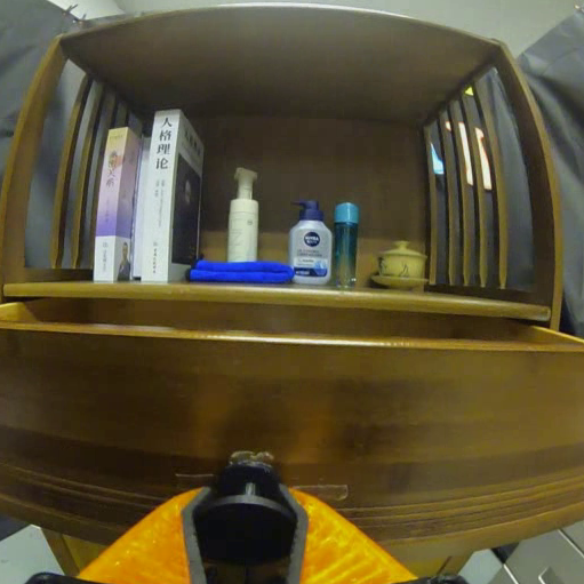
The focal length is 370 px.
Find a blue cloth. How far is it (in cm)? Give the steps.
Position in the image: (247, 270)
Endpoints: (191, 270), (293, 273)
Size in pixels = sqrt((293 - 191)^2 + (273 - 270)^2) = 102 px
Actual size: about 13.2 cm
Depth = focal length * actual size / size in pixels = 370 * 13.2 / 102 = 47.9 cm
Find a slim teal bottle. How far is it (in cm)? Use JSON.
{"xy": [343, 264], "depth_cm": 53.4}
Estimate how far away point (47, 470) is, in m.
0.168
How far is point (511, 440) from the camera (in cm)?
14.8
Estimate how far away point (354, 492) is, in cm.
15.8
